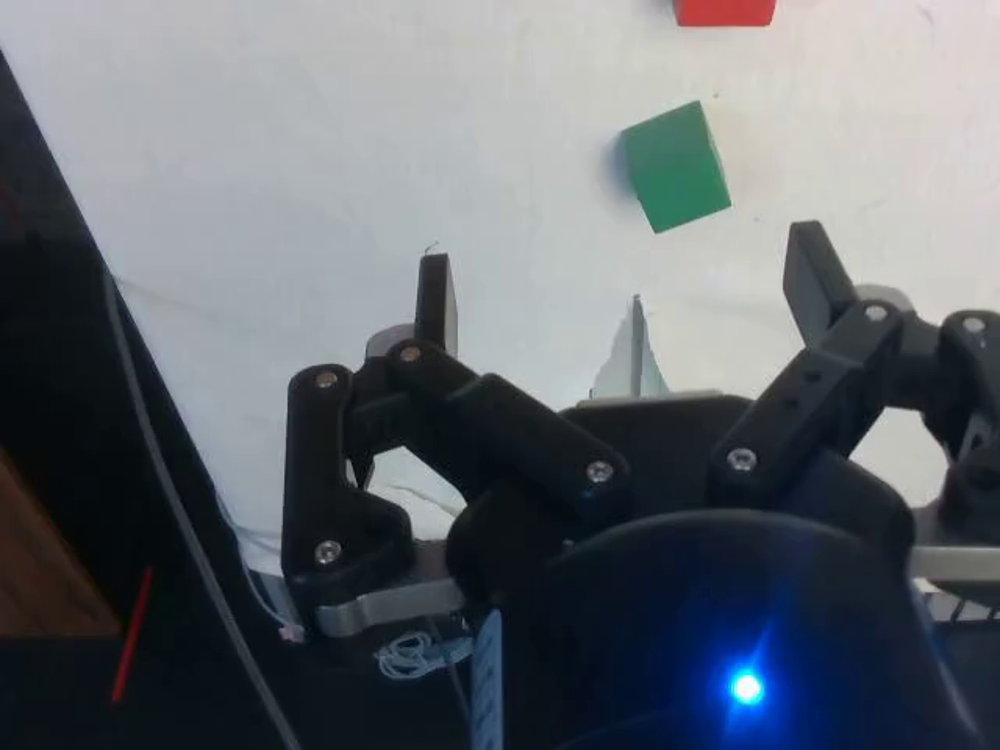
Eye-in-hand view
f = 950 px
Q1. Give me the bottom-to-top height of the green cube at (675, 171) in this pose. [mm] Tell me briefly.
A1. Its top is 53 millimetres up.

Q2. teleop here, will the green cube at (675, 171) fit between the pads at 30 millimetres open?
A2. nope

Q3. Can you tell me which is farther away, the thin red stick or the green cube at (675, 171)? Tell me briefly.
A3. Farther: the thin red stick

